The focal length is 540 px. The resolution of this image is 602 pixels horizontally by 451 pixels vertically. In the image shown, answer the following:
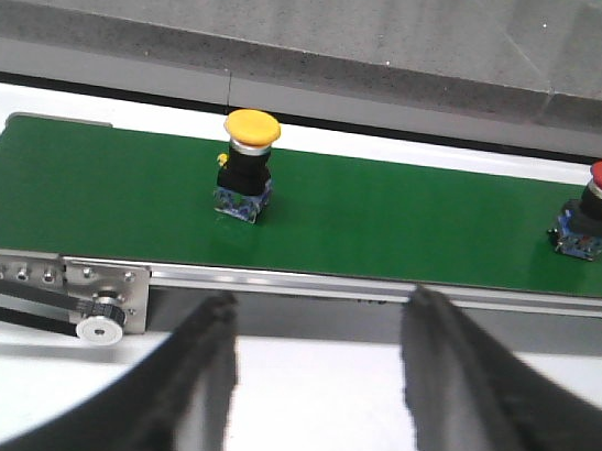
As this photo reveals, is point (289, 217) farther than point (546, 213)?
No

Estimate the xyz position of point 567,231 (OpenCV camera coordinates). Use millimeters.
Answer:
(210, 5, 421)

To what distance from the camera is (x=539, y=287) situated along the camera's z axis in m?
0.400

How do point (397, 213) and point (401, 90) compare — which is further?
point (401, 90)

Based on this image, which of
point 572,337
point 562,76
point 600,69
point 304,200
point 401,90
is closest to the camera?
point 304,200

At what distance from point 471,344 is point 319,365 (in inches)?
12.56

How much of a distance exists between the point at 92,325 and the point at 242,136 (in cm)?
14.9

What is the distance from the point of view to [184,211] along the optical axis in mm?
390

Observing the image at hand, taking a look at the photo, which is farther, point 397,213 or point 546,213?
point 546,213

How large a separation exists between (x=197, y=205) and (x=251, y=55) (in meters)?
0.252

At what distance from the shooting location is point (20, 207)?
0.364 meters

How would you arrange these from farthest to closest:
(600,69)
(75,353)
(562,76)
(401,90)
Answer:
(600,69) > (562,76) > (401,90) > (75,353)

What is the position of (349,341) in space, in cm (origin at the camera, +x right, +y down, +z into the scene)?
(3.8, 9.0, 42.1)

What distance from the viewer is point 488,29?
0.759 meters

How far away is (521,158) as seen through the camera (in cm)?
68.3

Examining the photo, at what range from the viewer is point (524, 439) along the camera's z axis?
0.223 ft

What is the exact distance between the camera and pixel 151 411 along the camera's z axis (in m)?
0.074

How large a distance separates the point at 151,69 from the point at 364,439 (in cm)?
44.1

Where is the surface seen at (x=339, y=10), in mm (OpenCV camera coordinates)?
(51, -283, 700)

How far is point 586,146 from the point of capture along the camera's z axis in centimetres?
69.8

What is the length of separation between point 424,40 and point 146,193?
44.2 cm

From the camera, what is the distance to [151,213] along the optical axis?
1.254 ft

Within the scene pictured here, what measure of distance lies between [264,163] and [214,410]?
28.4 cm
